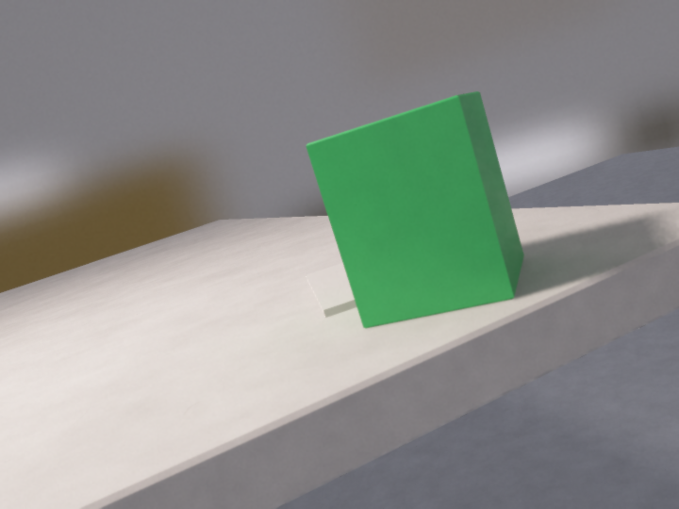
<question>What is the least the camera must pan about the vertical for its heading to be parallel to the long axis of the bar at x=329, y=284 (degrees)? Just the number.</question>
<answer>5</answer>
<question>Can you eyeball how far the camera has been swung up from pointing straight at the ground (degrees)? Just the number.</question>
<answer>81</answer>
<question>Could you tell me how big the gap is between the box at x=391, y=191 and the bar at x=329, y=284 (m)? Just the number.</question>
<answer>0.006</answer>
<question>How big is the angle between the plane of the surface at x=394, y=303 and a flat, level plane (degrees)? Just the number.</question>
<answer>90</answer>
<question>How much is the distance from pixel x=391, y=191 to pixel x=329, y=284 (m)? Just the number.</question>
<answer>0.138</answer>
